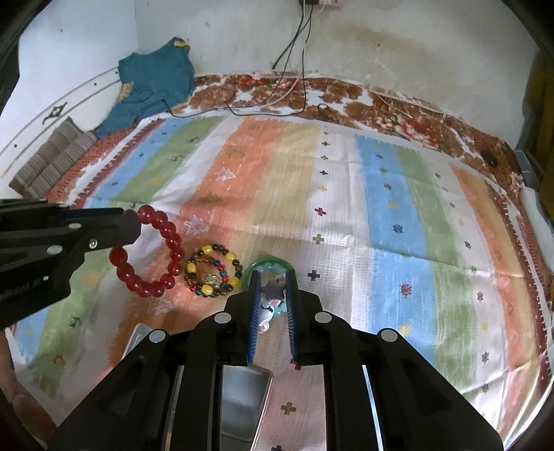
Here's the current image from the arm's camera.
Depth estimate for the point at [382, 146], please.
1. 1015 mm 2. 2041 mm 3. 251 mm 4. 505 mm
4.
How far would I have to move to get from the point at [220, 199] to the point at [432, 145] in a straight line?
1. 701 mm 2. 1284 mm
1.
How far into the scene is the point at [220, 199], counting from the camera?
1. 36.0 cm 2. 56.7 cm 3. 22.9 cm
1.
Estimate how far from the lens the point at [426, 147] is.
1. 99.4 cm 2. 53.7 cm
2.
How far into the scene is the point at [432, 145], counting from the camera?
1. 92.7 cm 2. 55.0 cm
2.
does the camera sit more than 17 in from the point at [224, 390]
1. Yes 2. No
2.
